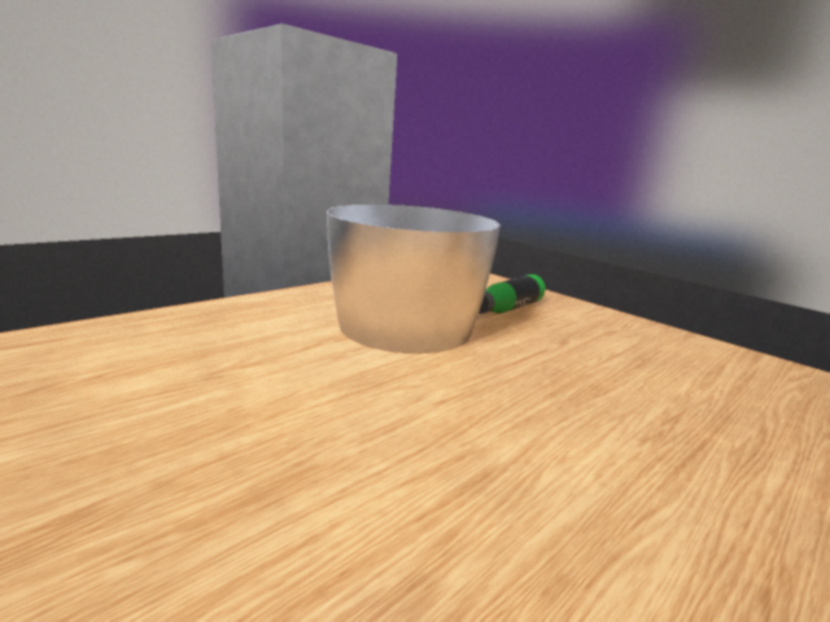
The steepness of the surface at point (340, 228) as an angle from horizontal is 88 deg.
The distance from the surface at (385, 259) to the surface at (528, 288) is 29 cm.
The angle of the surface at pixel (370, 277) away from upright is 6 deg.
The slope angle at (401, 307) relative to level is 81 deg.
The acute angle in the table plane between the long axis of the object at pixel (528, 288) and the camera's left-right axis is 46 deg.
